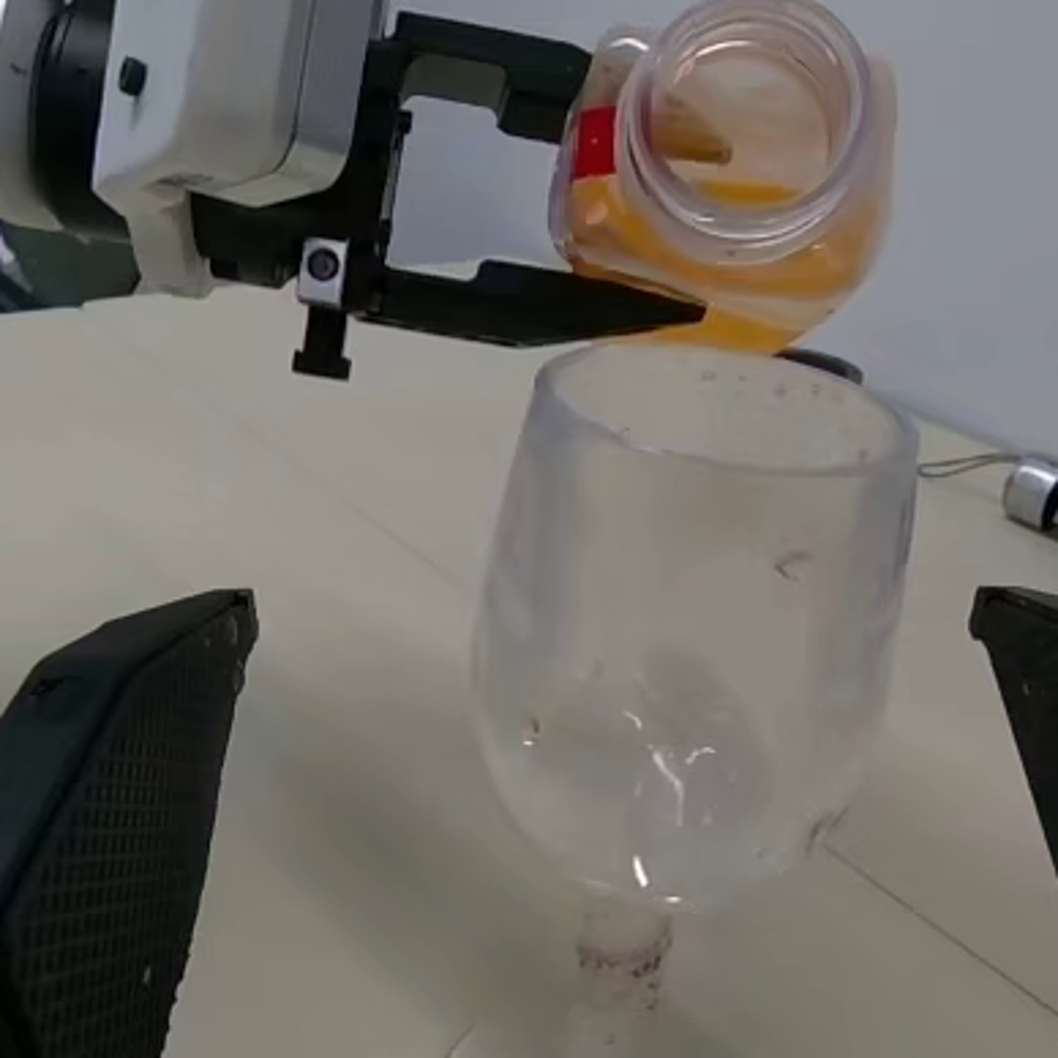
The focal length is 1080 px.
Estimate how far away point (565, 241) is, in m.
0.211
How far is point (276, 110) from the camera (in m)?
0.166
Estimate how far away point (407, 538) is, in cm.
47.5
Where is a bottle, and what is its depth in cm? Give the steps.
Pixel: (729, 145)
Edges: (562, 147), (890, 185)
Span in the image = sqrt((890 - 562)^2 + (185 - 147)^2) = 330 px
True span ≈ 6.1 cm
Depth = focal length * true span / span in the image = 1080 * 6.1 / 330 = 20.0 cm
